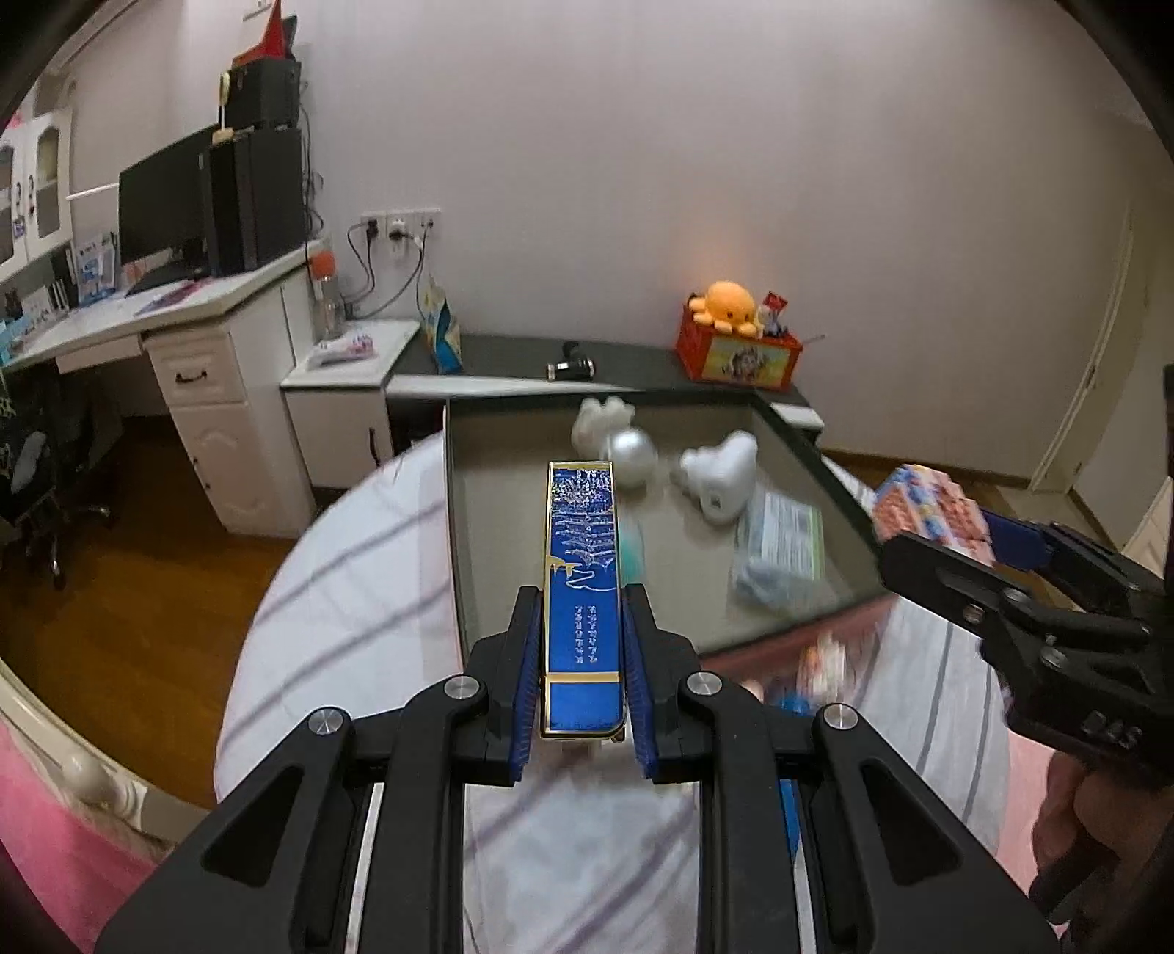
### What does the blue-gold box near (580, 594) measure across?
1.9 centimetres.

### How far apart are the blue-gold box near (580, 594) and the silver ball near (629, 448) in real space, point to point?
22.5 centimetres.

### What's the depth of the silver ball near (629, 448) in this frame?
32.8 centimetres.

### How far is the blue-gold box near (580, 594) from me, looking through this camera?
11.2 centimetres.

